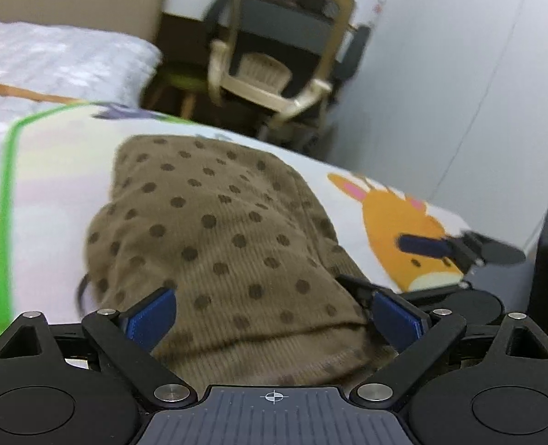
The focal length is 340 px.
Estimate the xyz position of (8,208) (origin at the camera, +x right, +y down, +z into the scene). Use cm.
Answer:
(-23.1, -1.1, 23.8)

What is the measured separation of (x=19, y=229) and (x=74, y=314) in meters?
0.100

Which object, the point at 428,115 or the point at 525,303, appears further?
the point at 428,115

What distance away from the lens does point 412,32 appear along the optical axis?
115.2 centimetres

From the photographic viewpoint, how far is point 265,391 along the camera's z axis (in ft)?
0.210

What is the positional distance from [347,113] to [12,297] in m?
1.572

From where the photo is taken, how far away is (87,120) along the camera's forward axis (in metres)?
0.390

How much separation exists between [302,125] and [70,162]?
105.3 centimetres

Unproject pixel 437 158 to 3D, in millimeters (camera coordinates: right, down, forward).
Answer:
(539, -207, 1046)

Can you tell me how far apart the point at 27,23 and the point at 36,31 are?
0.172 meters

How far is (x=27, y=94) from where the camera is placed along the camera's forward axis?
0.429 meters

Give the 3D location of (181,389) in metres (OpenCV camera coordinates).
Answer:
(-0.019, 0.035, 0.065)

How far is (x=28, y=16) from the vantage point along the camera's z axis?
0.876 m

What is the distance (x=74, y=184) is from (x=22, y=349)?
256 mm

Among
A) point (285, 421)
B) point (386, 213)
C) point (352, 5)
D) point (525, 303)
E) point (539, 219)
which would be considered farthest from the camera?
point (352, 5)

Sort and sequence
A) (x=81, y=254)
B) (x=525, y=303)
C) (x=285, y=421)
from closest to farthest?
(x=285, y=421), (x=525, y=303), (x=81, y=254)

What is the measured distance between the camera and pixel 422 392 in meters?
0.060

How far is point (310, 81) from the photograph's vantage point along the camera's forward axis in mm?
1196

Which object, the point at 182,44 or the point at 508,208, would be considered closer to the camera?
the point at 508,208

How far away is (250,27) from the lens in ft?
4.027

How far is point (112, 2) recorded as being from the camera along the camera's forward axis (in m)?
0.981

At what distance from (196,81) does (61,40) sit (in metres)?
0.734
